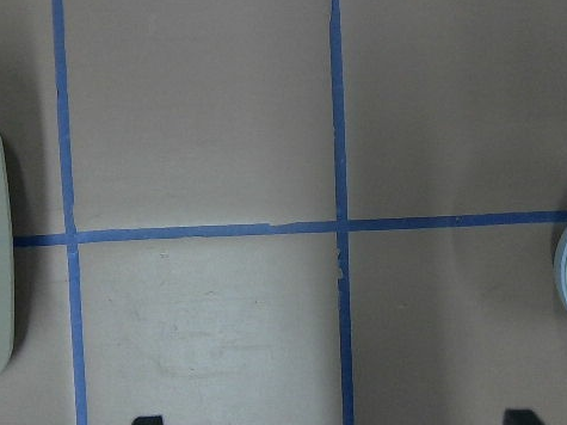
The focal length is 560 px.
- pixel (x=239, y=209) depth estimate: 19.2 inches
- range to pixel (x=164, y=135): 19.1 inches
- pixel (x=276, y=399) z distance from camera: 19.7 inches
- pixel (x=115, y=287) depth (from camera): 19.6 inches
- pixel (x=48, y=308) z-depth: 19.8 inches
